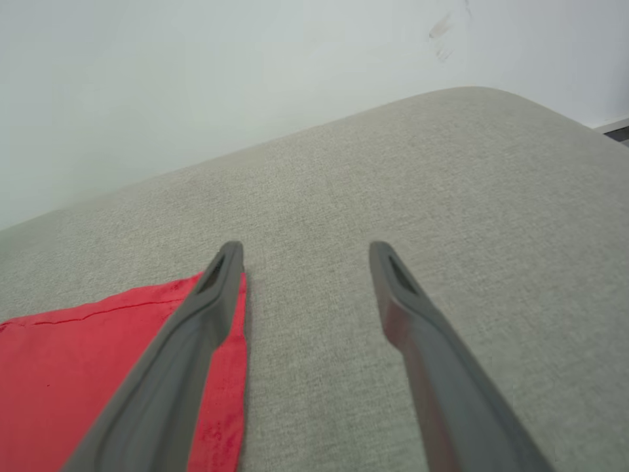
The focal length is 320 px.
Need to know the nearer one: the surface at (56, 337) or the surface at (586, 454). -> the surface at (586, 454)
Need to know the nearer one: the surface at (496, 72) or the surface at (4, 328). -> the surface at (4, 328)
Need to know the nearer one: the surface at (465, 269) or the surface at (65, 103). -> the surface at (465, 269)
